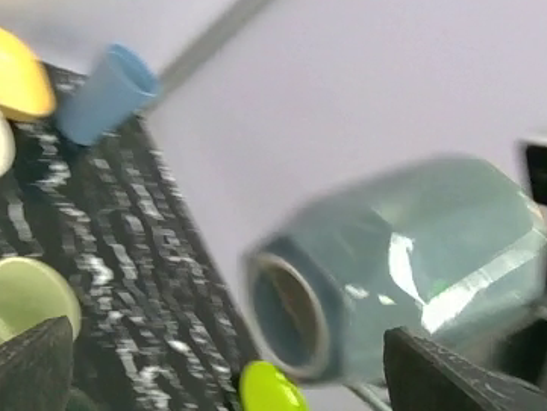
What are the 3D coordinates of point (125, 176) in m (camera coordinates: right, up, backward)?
(-0.217, 0.041, -0.860)

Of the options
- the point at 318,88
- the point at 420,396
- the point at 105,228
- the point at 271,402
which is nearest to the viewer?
the point at 420,396

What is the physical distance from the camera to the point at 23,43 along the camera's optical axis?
84.1 centimetres

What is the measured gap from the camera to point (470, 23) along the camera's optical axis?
2.776 feet

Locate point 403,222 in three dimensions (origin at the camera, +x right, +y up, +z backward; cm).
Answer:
(4.8, -0.7, -22.5)

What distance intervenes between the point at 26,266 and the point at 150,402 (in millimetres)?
234

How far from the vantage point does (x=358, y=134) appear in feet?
2.96

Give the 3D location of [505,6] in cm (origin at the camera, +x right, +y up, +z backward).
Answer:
(30.7, 26.2, -82.7)

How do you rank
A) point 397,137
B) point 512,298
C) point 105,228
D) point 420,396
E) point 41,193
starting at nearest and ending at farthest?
point 420,396, point 512,298, point 41,193, point 105,228, point 397,137

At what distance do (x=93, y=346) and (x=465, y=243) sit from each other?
48.0 cm

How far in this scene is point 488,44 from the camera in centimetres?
83.2

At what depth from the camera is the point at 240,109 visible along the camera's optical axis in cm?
100.1

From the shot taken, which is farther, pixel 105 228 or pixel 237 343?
pixel 237 343

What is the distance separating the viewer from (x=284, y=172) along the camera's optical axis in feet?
3.13

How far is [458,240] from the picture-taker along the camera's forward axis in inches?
9.20

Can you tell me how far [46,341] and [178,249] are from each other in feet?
2.45

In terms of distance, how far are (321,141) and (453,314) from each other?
71.1cm

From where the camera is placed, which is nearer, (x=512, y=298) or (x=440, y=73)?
(x=512, y=298)

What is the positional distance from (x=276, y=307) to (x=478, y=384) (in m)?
0.13

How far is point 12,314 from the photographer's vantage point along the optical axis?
51.4 centimetres

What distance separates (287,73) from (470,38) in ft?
0.91

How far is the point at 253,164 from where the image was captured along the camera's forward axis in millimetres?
979

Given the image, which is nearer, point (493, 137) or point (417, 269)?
point (417, 269)
